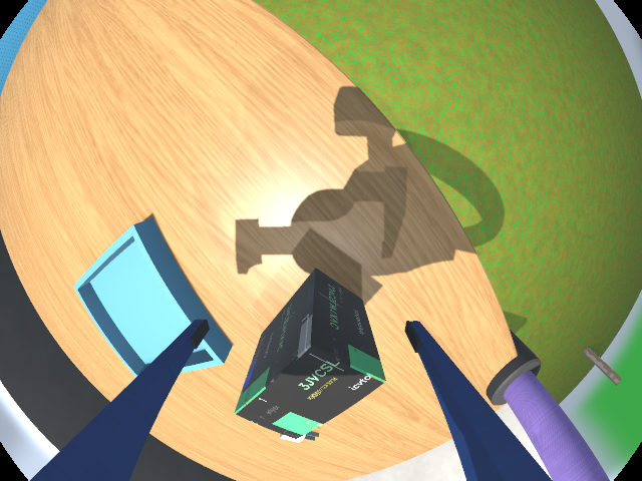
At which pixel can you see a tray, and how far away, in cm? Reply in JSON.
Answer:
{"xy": [143, 304], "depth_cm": 17.8}

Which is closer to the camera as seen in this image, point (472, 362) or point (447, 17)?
point (472, 362)

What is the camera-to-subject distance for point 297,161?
14.8cm

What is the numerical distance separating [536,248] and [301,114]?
148.1cm

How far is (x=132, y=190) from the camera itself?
152mm

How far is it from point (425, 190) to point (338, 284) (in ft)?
0.302

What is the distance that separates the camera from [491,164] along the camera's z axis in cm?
83.9

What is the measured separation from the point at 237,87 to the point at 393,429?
404mm

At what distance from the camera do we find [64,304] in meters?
0.192

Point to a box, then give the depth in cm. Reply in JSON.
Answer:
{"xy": [311, 361], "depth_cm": 9.0}

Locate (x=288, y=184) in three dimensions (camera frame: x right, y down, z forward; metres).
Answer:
(-0.022, -0.037, 0.153)

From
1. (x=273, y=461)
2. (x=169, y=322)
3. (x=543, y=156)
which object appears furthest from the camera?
(x=543, y=156)

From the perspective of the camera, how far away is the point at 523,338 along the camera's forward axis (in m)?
1.126

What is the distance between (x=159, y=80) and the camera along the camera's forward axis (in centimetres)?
12.7

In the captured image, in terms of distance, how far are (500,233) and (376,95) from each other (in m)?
0.863

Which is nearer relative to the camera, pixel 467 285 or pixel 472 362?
pixel 467 285

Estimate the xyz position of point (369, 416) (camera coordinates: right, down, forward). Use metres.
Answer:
(0.058, 0.209, 0.221)

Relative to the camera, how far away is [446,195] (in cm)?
88.5

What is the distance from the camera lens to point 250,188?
0.153 meters
